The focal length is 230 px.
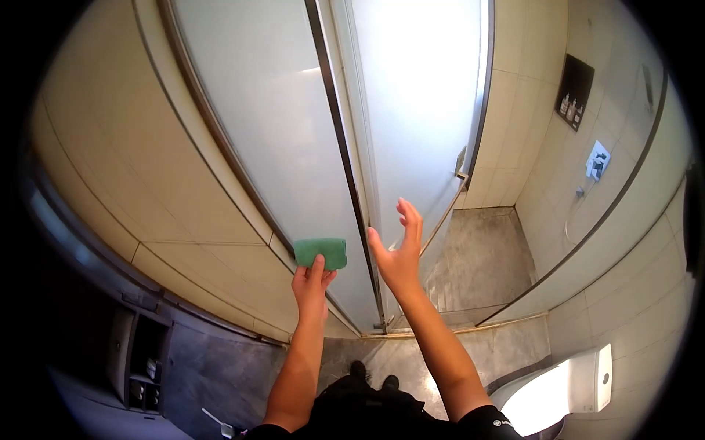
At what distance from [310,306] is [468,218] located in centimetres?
184.3

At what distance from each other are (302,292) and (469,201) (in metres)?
1.796

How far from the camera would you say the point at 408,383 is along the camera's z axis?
3.855ft

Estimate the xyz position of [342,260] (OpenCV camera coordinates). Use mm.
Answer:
(-27, 72, 418)

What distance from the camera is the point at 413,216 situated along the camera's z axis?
346mm

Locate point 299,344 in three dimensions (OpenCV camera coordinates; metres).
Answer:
(-0.101, 0.216, 0.347)

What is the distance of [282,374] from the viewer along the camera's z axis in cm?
34.2

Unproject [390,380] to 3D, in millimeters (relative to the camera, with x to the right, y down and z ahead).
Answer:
(214, 1003, 1158)

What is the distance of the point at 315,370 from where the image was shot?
1.132 feet

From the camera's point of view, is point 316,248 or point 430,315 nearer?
point 430,315

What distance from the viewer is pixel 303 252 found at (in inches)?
16.12

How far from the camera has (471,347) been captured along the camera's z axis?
1.222m

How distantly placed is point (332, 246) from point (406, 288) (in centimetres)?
15.3

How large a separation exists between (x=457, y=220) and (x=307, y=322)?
181.8 cm

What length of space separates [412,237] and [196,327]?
1845 millimetres

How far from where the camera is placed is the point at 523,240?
1530mm

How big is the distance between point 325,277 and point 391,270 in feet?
0.515

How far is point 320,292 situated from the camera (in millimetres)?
394

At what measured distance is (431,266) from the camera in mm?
1575
